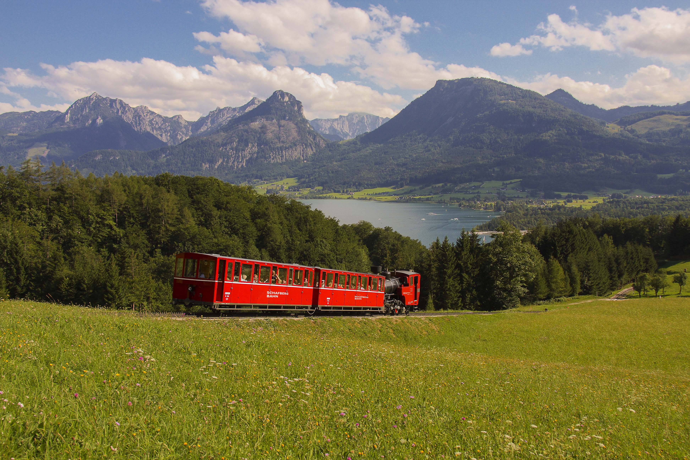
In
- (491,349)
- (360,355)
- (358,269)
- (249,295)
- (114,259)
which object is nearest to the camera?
(360,355)

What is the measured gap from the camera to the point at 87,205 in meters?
63.8

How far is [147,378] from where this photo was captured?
6.88m

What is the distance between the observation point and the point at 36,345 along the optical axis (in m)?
7.52

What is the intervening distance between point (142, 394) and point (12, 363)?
2338mm

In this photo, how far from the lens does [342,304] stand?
26297 mm

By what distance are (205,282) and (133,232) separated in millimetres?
53876

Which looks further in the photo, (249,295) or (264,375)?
(249,295)

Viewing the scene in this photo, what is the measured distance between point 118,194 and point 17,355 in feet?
229

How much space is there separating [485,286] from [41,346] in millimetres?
49093

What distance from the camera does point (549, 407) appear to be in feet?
30.4

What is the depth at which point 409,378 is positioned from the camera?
10.0 metres

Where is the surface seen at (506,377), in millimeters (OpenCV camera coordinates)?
(5522, 5048, 12617)

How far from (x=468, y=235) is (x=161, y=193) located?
5421 cm

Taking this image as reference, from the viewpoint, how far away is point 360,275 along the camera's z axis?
27734 mm

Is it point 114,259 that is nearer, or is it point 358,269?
point 114,259

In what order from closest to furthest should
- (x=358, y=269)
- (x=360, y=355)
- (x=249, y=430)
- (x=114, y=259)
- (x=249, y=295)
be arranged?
(x=249, y=430), (x=360, y=355), (x=249, y=295), (x=114, y=259), (x=358, y=269)

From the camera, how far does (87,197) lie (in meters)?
65.1

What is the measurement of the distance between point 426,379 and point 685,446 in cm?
545

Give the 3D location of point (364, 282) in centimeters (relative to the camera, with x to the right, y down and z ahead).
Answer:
(149, 404, 2816)

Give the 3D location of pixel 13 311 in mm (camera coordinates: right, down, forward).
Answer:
(-11941, 2929, 13258)

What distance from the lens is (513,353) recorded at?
79.9ft

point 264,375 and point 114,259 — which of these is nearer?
point 264,375
